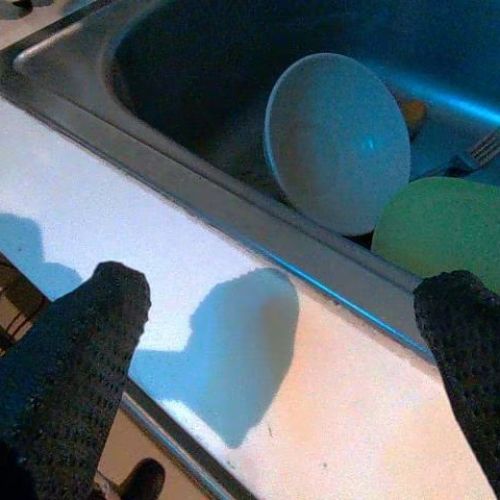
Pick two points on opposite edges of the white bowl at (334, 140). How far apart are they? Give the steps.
True size ≈ 14.4 cm
Endpoints: (271, 94), (399, 187)
Size in the image = √((399 − 271)² + (187 − 94)²) = 158 px
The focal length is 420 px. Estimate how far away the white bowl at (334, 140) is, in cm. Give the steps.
Distance = focal length × true size / size in the image = 420 × 14.4 / 158 = 38.3 cm
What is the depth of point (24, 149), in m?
0.217
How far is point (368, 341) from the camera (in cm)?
13.9
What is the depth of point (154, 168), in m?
0.193
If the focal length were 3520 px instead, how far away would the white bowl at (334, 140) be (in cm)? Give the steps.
Distance = focal length × true size / size in the image = 3520 × 14.4 / 158 = 320.8 cm
